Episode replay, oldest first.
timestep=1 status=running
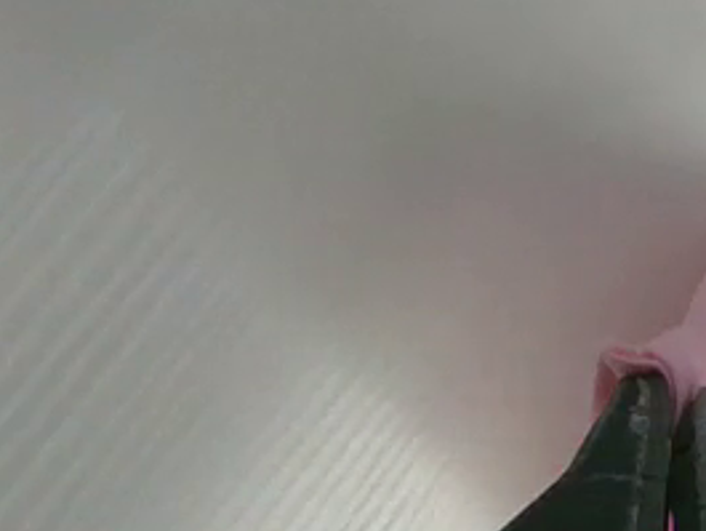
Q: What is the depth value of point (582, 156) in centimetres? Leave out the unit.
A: 26.9
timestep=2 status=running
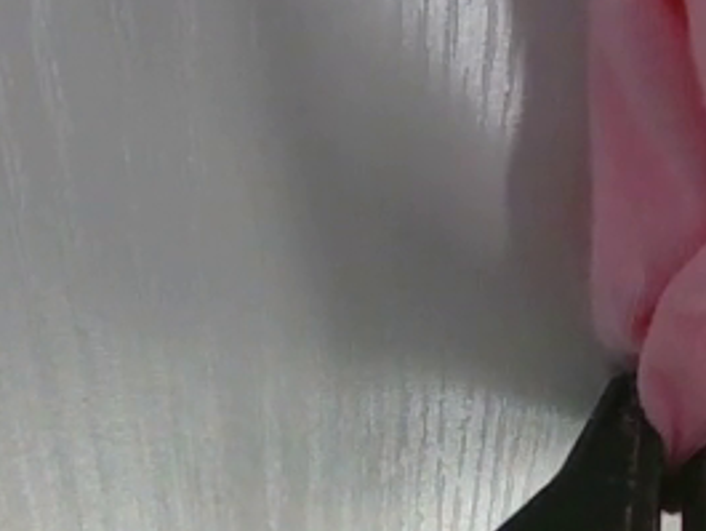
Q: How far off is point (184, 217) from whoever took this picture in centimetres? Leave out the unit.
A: 11.4
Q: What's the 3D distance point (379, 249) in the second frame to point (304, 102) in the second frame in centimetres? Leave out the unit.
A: 1.9
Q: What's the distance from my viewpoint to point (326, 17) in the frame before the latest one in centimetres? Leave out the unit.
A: 25.0
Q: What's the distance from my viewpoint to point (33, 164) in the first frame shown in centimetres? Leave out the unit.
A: 24.2
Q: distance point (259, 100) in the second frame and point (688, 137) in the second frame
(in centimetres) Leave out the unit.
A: 4.2
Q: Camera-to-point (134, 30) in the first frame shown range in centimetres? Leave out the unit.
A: 24.2
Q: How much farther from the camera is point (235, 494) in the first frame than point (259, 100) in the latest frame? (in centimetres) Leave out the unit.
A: 15.4
